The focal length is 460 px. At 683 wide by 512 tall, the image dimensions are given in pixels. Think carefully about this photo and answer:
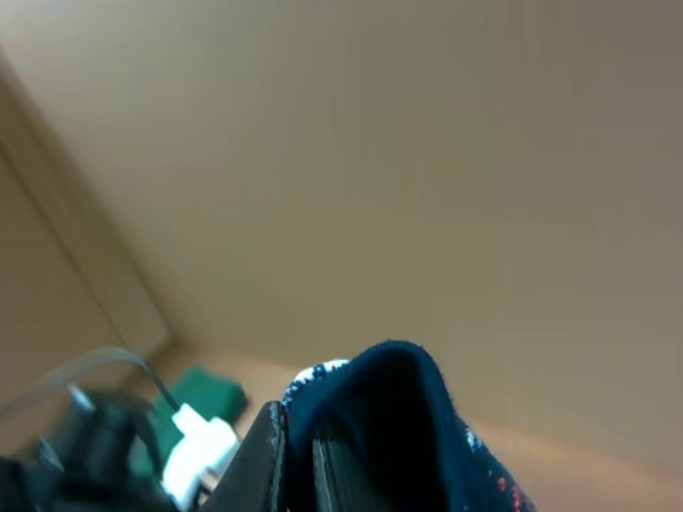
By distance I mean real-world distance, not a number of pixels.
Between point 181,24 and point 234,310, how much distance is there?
52.0 centimetres

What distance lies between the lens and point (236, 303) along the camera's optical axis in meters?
0.863

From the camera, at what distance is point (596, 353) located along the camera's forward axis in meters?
0.524

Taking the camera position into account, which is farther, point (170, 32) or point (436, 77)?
point (170, 32)

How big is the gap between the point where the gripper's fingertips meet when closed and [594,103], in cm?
38.5

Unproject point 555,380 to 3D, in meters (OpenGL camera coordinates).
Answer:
(0.257, -0.150, -0.575)

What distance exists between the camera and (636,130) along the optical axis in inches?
14.83

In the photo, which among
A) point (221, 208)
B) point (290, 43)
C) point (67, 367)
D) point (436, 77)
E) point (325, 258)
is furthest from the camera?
point (67, 367)

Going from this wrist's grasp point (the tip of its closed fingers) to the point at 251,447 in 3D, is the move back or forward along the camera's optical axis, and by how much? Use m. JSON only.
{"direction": "back", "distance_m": 0.024}

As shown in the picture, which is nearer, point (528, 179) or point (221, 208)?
point (528, 179)

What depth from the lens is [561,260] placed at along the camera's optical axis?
0.479 m

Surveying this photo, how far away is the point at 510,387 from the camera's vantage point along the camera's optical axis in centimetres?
62.1

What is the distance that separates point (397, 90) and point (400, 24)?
2.34 inches

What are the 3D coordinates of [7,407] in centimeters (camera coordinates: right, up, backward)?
(-65.8, -30.0, -85.7)

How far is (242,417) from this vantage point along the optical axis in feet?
2.798

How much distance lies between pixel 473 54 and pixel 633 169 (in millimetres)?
163

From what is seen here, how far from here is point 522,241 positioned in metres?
0.486

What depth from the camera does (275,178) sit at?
61.2cm

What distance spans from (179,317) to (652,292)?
89.0 cm

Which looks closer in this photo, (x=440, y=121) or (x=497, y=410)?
(x=440, y=121)

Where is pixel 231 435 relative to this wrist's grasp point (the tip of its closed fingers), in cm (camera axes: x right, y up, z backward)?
(-9.6, -13.3, -32.8)

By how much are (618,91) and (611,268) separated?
0.171 m

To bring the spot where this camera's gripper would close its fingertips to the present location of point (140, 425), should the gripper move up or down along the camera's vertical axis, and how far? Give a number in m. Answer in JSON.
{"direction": "down", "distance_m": 0.105}

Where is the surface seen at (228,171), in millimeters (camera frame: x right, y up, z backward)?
(-162, 121, -650)

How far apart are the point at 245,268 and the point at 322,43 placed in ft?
1.379

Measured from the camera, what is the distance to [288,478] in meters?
0.073

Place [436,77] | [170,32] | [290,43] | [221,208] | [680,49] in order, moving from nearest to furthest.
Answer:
[680,49] → [436,77] → [290,43] → [170,32] → [221,208]
